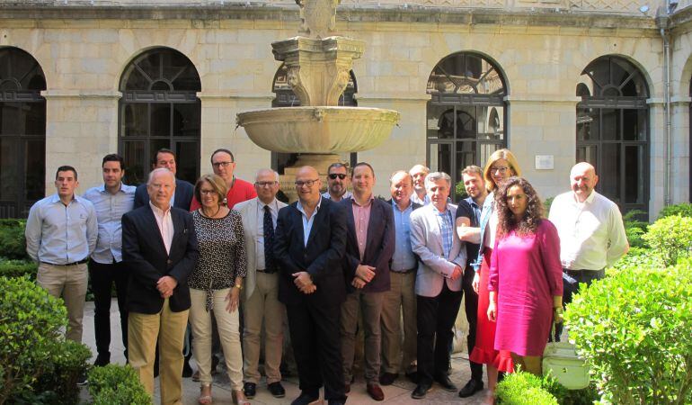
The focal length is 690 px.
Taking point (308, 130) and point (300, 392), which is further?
point (308, 130)

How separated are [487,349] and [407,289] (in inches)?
42.8

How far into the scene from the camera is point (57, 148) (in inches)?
739

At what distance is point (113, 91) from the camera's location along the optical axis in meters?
18.7

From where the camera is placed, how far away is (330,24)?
29.3 ft

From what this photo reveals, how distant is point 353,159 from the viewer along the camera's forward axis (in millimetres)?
19141

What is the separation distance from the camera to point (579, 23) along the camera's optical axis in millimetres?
19250

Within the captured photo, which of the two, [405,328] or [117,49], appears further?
[117,49]

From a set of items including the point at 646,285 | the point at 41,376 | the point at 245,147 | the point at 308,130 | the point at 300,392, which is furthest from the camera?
the point at 245,147

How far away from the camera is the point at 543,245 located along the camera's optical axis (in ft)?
18.5

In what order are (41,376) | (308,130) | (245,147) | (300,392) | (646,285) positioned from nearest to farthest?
(646,285) → (41,376) → (300,392) → (308,130) → (245,147)

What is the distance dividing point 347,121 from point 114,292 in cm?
617

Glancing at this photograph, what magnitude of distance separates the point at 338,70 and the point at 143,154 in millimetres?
11959

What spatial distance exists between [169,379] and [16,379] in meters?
1.34

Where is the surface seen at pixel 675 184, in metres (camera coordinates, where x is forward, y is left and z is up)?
(19.78, -9.50, 0.51)

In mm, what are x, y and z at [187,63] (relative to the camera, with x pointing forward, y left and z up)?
(19141, 4428, 3876)

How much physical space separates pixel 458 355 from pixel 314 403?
2.42 meters

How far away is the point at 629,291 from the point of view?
4.58m

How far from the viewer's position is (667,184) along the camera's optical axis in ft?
65.1

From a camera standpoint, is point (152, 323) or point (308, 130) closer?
point (152, 323)

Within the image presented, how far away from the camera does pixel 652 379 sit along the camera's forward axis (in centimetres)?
461

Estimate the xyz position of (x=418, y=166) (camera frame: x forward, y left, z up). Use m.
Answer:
(7.74, -0.82, 0.40)

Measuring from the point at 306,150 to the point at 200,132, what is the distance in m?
11.2
